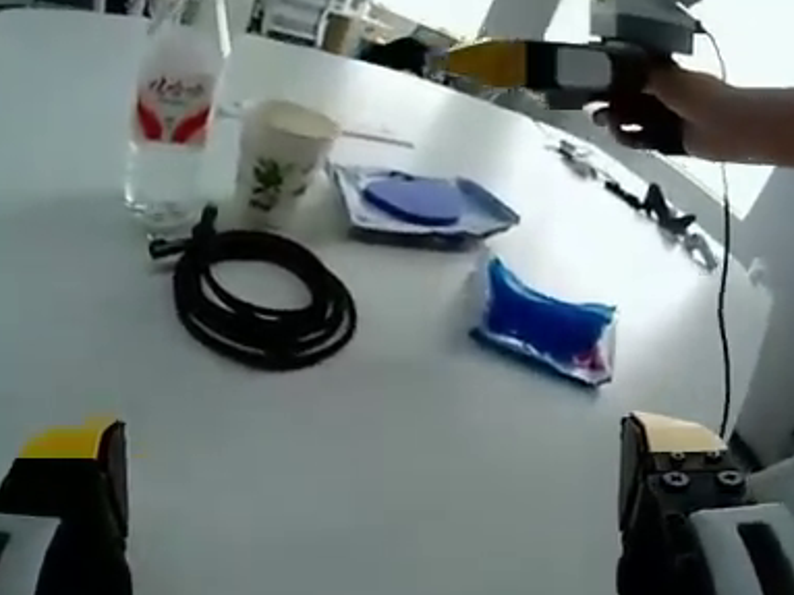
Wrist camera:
The white paper cup at 287,137 is where the blue disc at 415,200 needs to go. Does it have to move closer to the camera or farther from the camera? closer
In this photo, which way must the blue tissue pack at 554,334 travel vertically to reach the white paper cup at 287,137: up or down? up
In the image, should the blue tissue pack at 554,334 move up or down to reach the blue disc at 415,200? up
